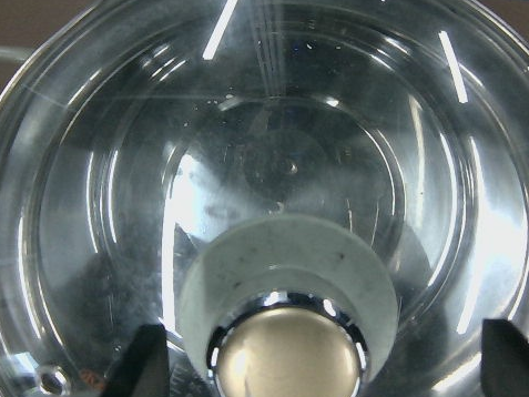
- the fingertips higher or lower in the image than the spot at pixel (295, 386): higher
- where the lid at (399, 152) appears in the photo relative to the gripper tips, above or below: above
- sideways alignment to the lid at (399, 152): 0.050 m to the right
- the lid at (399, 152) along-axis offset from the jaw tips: 0.118 m
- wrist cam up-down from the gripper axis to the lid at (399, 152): 0.042 m up
